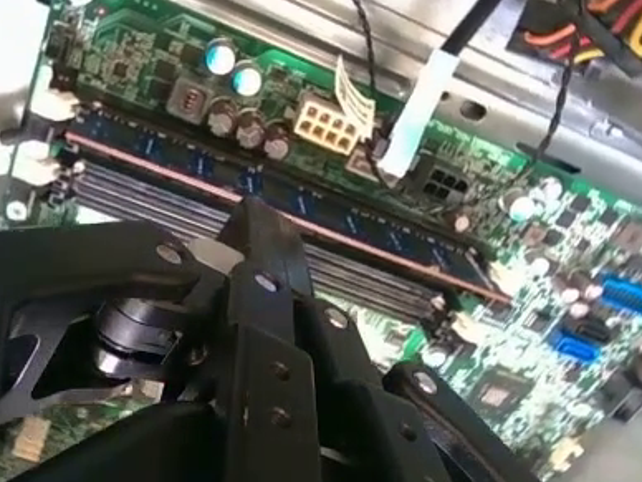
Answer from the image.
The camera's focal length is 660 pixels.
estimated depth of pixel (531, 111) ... 22.4 cm
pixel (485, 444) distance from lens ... 10.8 cm
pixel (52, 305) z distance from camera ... 8.5 cm
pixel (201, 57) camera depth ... 18.8 cm
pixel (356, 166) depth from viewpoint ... 20.3 cm
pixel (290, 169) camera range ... 21.1 cm
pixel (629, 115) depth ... 18.1 cm
